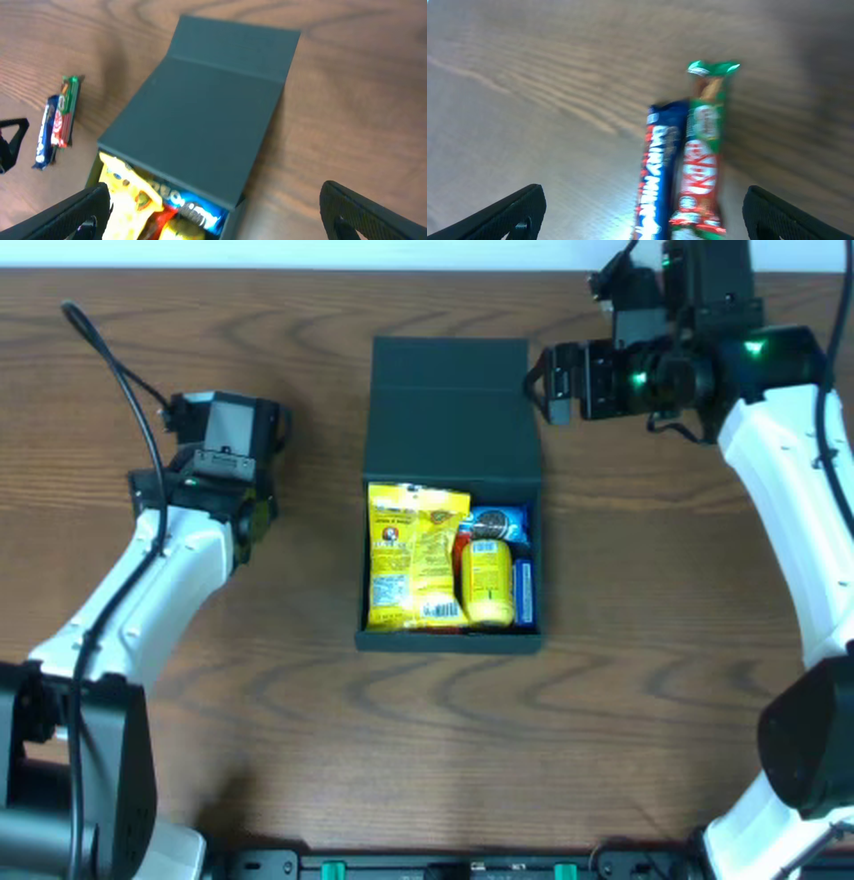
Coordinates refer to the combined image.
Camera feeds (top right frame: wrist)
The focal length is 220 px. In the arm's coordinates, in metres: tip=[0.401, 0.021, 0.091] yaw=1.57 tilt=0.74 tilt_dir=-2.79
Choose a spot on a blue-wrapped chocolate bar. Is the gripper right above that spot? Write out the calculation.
Blue-wrapped chocolate bar: pixel (657, 165)
Going straight down, the gripper lands at: (672, 185)
Offset right in the picture: about -0.010 m
Offset up in the picture: about 0.015 m
Picture right, in the arm's axes = (cos(yaw), sin(yaw)) = (cos(1.57), sin(1.57)) = (0.001, 1.000)
Picture up, in the arm's axes = (-sin(yaw), cos(yaw)) = (-1.000, 0.001)
Move = offset right * picture right + offset up * picture up = -0.010 * (0.001, 1.000) + 0.015 * (-1.000, 0.001) = (-0.015, -0.010) m
New position = tip + move = (0.401, 0.021) + (-0.015, -0.010) = (0.386, 0.011) m
Distance to move = sqrt((-0.015)^2 + (-0.010)^2) = 0.018 m
Lined up (within 0.02 m)? 0.018 < 0.02, so yes
